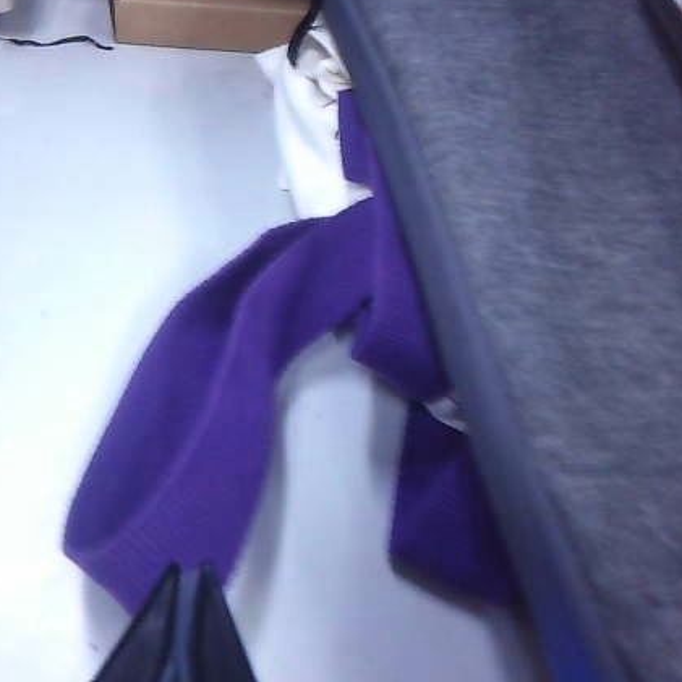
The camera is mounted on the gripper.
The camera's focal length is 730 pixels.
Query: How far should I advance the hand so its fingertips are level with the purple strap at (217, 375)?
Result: 11.3 cm.
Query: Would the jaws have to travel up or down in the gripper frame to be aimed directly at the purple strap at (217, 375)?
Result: Down.
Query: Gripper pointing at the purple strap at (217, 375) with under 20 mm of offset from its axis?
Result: No.
